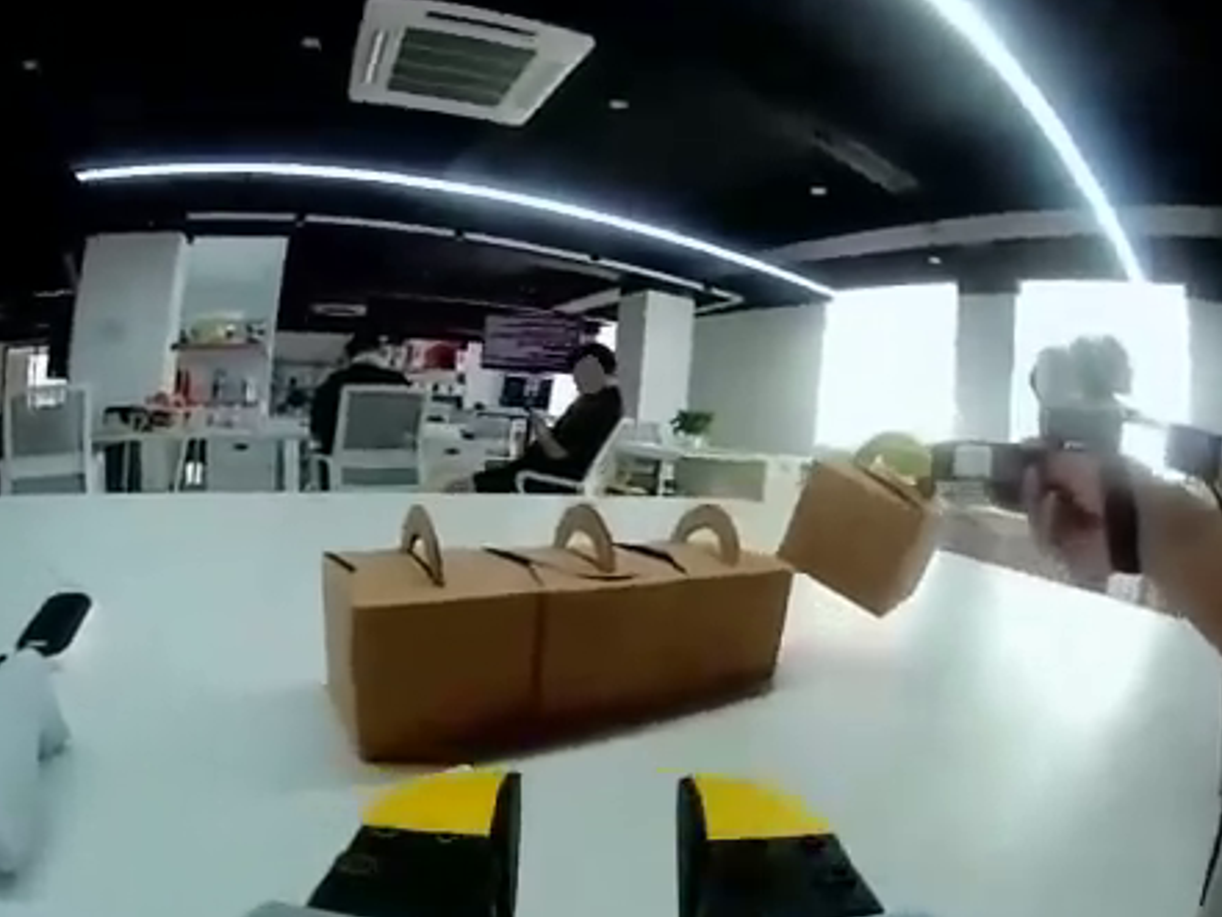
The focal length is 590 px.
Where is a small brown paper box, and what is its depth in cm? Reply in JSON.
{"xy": [605, 663], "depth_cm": 31.8}
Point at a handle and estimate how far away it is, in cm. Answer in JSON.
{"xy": [414, 533], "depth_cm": 31.0}
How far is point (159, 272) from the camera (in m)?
3.452
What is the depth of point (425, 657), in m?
0.262
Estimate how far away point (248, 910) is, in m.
0.144
